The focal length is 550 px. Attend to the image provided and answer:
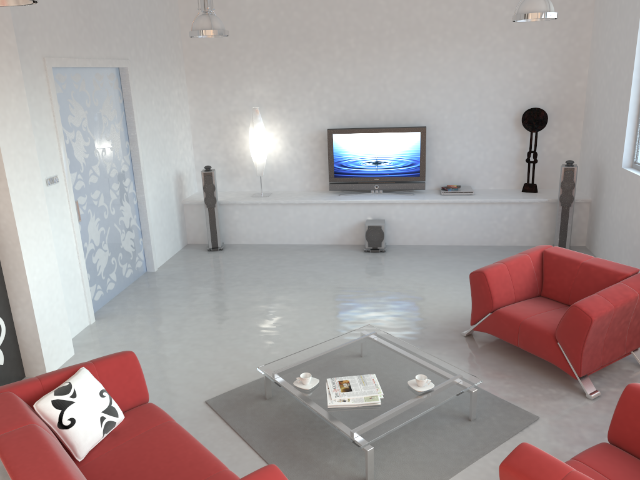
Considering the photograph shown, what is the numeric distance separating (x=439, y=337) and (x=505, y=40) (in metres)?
4.38

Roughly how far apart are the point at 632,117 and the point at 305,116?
4.10 m

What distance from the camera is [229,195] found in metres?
8.15

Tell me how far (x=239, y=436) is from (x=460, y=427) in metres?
1.50

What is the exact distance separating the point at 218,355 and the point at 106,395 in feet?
5.38

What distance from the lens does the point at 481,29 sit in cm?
728

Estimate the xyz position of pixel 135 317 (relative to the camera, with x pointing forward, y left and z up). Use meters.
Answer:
(5.68, 1.89, -0.80)

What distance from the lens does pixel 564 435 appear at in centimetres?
364

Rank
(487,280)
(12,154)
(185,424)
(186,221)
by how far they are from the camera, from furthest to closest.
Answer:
(186,221)
(487,280)
(12,154)
(185,424)

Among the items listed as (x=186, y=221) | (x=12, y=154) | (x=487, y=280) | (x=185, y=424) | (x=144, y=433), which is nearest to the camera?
(x=144, y=433)

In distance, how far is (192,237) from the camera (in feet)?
26.5

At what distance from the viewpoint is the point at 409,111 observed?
772 cm

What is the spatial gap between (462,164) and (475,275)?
3445 millimetres

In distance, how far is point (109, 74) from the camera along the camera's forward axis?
20.0ft

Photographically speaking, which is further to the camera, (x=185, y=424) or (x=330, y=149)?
(x=330, y=149)

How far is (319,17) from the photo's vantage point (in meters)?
7.52

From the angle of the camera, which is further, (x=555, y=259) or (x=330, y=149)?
(x=330, y=149)

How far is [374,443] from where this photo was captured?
3.62 meters

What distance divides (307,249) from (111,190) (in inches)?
106

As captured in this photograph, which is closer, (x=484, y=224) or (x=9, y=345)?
(x=9, y=345)

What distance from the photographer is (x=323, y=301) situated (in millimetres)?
5898

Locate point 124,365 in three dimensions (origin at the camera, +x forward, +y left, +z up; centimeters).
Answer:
(346, 122, -78)

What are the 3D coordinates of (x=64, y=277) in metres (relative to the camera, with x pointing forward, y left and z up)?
(5.15, 2.38, -0.35)
